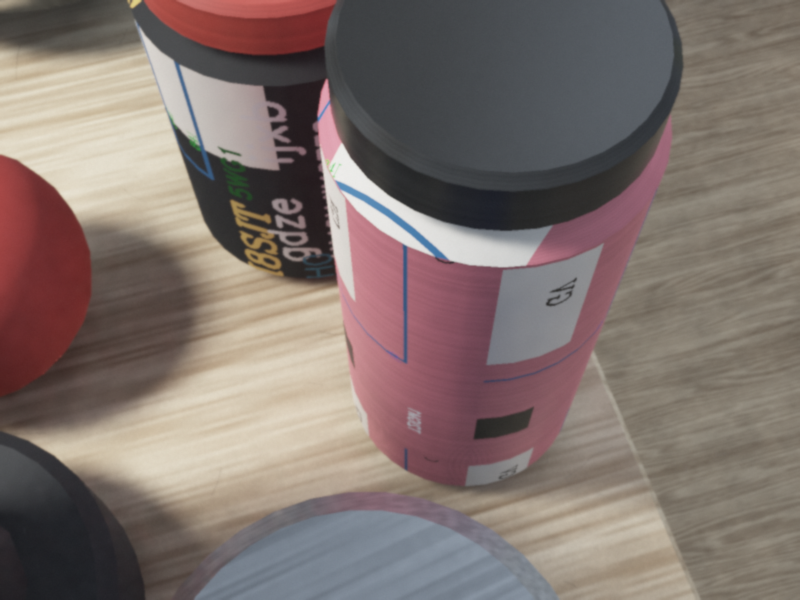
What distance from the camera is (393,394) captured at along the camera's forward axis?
0.727 feet

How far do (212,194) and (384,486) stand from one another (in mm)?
95

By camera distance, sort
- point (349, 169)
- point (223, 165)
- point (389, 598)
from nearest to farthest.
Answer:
point (389, 598), point (349, 169), point (223, 165)

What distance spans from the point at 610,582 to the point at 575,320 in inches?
4.05

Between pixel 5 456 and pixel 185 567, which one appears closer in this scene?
pixel 5 456

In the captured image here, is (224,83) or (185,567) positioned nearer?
(224,83)

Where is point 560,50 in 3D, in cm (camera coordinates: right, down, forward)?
(2.6, -4.0, 15.3)

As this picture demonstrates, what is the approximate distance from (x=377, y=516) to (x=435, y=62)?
7.1 centimetres

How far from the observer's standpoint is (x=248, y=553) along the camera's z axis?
5.46 inches

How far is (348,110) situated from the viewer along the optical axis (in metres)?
0.149

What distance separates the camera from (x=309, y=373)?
28.5 centimetres

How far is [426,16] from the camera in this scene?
0.157 meters

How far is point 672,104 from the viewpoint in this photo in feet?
0.492

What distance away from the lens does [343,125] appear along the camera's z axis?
0.154 meters

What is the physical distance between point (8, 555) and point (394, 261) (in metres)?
0.120

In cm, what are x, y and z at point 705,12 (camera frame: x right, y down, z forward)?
(43.8, -41.2, 137.9)

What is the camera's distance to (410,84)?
0.492 ft

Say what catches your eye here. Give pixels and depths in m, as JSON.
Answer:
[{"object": "jar", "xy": [486, 210], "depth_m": 0.148}]
